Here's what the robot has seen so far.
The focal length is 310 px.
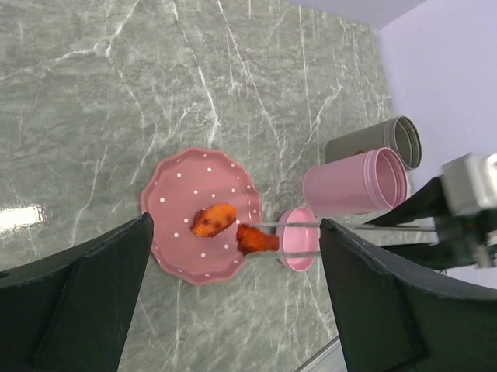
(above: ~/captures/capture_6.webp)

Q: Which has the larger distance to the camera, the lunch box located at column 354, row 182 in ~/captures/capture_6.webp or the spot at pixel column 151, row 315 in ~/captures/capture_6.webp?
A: The lunch box located at column 354, row 182 in ~/captures/capture_6.webp.
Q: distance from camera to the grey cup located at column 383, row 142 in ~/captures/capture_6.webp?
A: 54.4 cm.
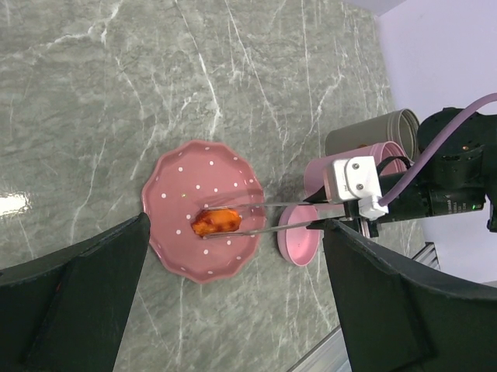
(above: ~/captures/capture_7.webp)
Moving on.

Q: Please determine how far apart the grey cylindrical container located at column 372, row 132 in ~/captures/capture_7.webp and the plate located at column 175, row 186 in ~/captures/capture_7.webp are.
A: 37.6 cm.
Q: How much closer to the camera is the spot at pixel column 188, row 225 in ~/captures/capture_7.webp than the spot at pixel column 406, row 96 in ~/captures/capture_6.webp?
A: 48.9 cm.
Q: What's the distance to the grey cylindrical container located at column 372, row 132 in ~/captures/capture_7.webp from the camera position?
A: 56.1 cm.
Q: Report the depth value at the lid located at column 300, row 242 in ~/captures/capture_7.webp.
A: 55.3 cm.
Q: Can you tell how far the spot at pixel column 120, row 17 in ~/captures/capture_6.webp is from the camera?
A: 42.8 cm.
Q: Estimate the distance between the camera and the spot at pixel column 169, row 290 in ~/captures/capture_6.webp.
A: 40.8 cm.
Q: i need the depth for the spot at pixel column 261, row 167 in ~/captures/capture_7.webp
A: 52.2 cm.
